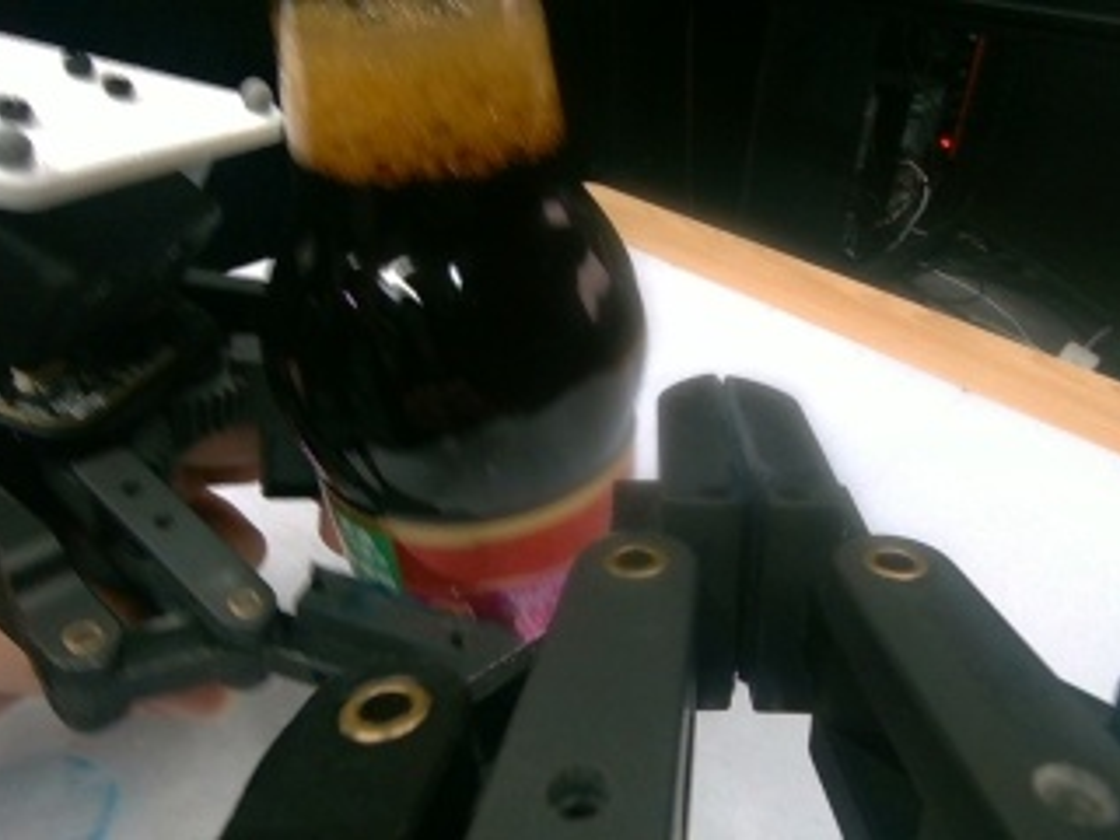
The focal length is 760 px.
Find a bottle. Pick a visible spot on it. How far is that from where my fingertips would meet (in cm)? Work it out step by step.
Where the fingertips would meet: pixel (720, 464), depth ≈ 11.2 cm
Bottle: pixel (453, 330), depth ≈ 10.9 cm
Ahead = object depth − fingertip depth = 10.9 − 11.2 = -0.3 cm
Right of the fingertips ≈ -3.8 cm
Down from the fingertips ≈ -1.9 cm
Distance = √(ahead² + right² + down²) = √((-0.3)² + (-3.8)² + (-1.9)²) = 4.3 cm
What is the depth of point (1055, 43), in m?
0.896
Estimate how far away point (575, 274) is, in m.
0.117
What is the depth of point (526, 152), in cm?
10.9
